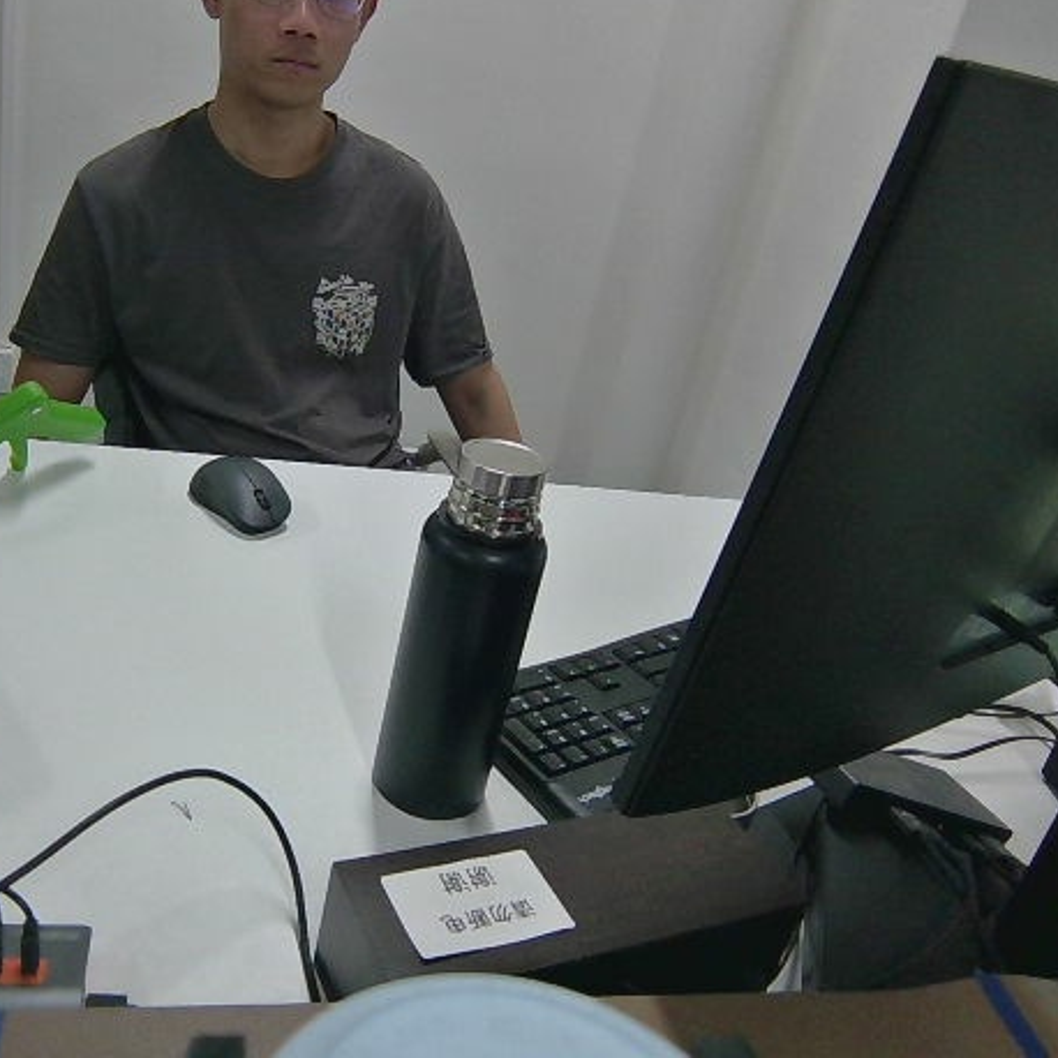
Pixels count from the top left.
Where should a text box go to avoid covering the monitor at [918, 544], right or left?
Left.
Suppose the monitor and the black bottle at [481, 550] trade spots. Would the monitor then be the one farther left in the image?
Yes.
